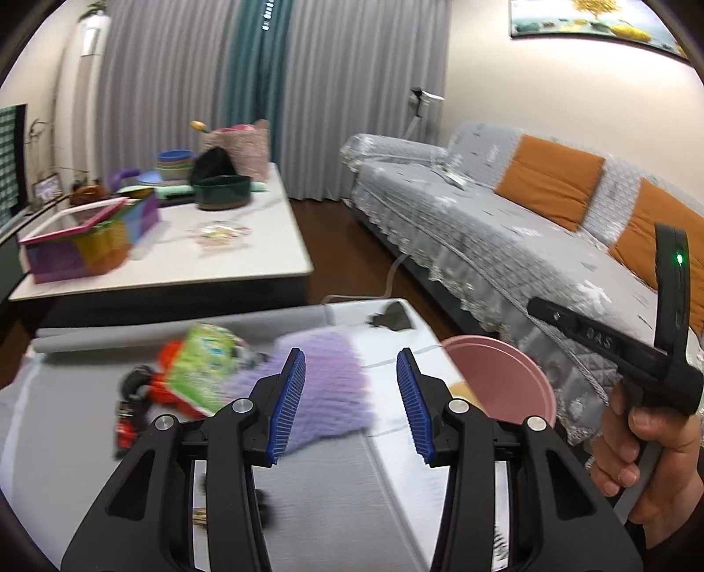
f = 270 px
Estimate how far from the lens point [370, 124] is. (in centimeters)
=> 195.3
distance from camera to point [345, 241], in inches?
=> 58.4
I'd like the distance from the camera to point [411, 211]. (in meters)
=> 1.045
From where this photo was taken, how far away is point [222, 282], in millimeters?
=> 314
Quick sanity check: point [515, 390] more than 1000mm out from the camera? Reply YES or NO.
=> NO.
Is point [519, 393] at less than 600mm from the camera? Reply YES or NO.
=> YES.
